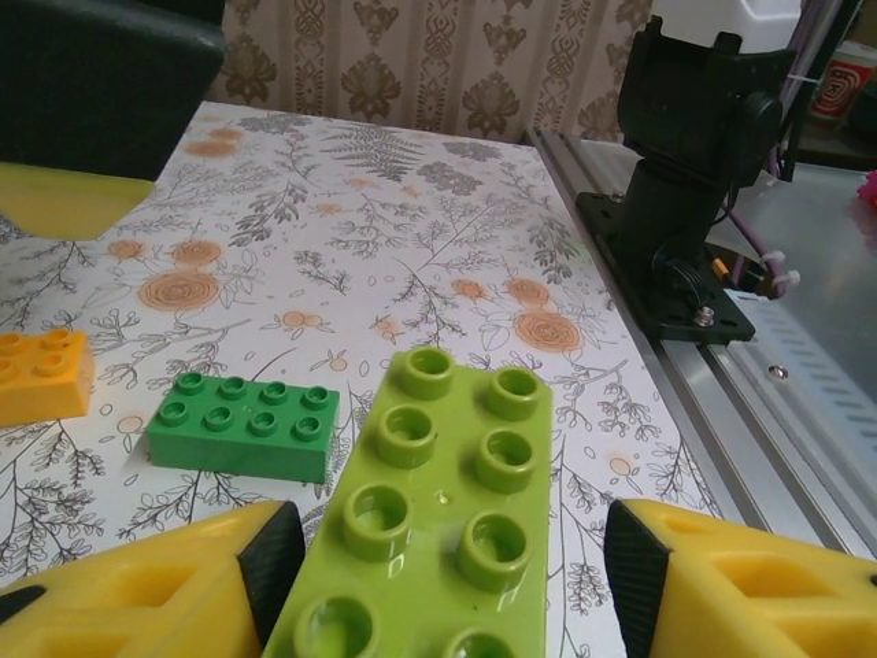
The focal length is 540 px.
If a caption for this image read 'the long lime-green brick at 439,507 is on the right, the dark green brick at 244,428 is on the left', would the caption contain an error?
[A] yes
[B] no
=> B
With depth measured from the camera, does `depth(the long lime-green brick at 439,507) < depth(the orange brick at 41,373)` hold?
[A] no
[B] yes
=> B
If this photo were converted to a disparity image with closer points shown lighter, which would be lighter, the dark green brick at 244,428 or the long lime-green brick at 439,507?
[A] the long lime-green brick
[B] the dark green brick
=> A
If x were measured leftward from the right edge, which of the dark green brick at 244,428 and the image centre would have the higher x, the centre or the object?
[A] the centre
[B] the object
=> B
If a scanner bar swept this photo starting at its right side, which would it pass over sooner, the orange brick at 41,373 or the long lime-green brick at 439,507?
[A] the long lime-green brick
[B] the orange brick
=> A
